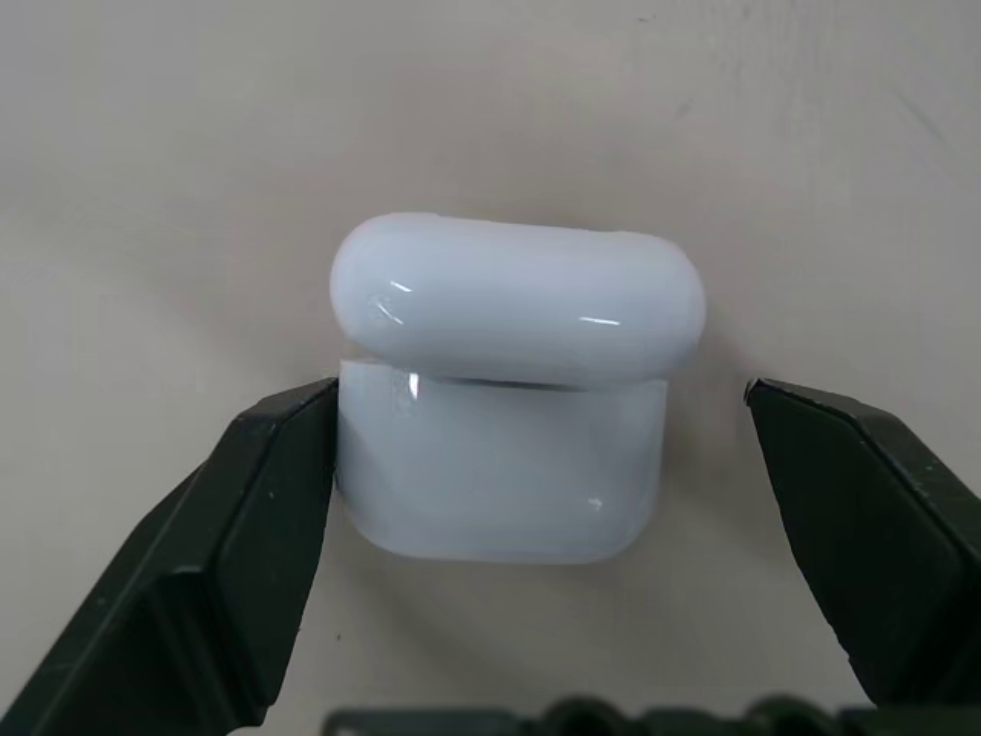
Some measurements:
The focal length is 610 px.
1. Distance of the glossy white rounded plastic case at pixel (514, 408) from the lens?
8.6 centimetres
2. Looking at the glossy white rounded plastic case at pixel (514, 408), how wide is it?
4.8 centimetres
